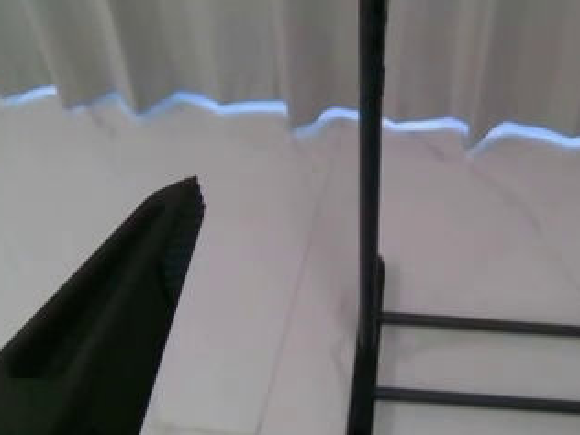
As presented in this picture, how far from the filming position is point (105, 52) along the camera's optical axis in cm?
145.8

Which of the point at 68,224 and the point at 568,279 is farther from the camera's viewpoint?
the point at 68,224

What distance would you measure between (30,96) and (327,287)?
95.8 cm

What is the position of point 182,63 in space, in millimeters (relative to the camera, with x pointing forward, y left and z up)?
(1471, 247, 369)

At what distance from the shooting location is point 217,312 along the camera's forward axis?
1046mm

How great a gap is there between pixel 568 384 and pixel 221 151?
87.8 centimetres

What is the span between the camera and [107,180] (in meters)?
1.327

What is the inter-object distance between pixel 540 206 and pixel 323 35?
0.605 meters

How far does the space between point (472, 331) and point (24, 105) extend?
1198mm

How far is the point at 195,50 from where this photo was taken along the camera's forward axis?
1434mm

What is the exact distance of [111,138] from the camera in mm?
1438

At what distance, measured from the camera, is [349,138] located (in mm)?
1400

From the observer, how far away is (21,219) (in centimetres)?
124.7

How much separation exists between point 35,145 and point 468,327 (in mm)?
1037

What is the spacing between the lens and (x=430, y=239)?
1140mm

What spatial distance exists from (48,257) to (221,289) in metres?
0.333

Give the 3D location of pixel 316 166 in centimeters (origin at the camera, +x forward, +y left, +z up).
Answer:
(133.1, -6.6, 11.4)

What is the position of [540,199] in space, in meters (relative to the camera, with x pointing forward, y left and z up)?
(1.204, -0.536, 0.039)

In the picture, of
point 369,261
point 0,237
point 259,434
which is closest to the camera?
point 369,261

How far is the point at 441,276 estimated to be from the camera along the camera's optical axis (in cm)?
107.0

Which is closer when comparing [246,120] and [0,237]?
[0,237]

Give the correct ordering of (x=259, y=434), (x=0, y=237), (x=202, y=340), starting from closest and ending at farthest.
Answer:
(x=259, y=434) < (x=202, y=340) < (x=0, y=237)

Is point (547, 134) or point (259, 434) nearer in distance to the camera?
point (259, 434)
